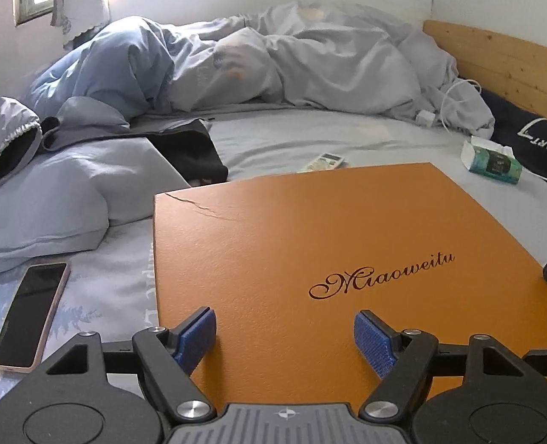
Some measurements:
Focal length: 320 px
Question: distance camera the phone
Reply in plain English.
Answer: I'd say 264 mm.

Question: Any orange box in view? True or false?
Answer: true

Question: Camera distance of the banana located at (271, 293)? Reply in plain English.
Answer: There isn't a banana in this view.

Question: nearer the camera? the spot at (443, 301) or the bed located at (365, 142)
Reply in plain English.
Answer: The spot at (443, 301), I think.

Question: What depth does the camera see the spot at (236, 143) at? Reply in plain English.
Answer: Maybe 630 mm.

